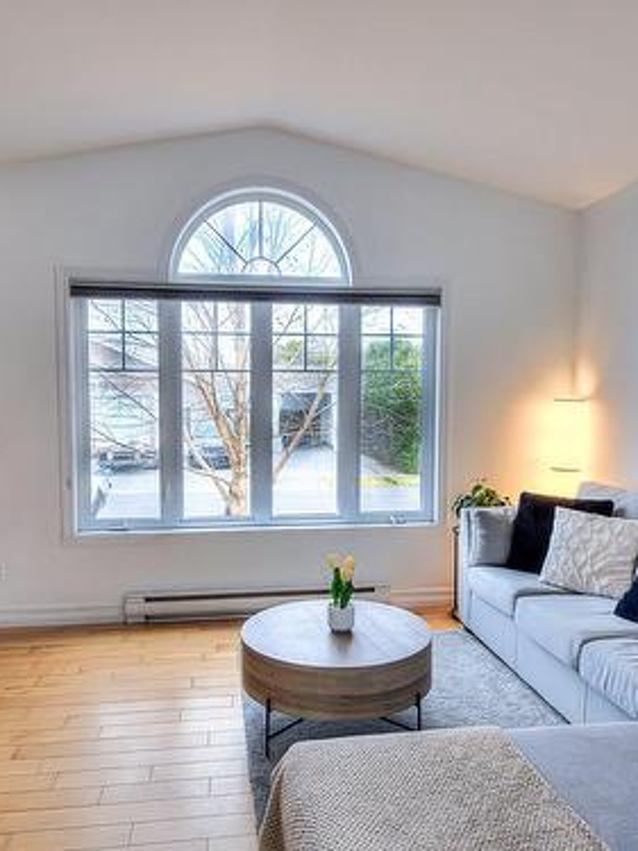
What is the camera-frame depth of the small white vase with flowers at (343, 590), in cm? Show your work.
Opposite edges: (341, 556), (341, 634)
Physical span parallel to the image plane: about 32.5 cm
Span in pixels = 634 - 556 = 78 px
Focal length: about 640 px
Distance = focal length * physical span / span in pixels = 640 * 32.5 / 78 = 266.7 cm
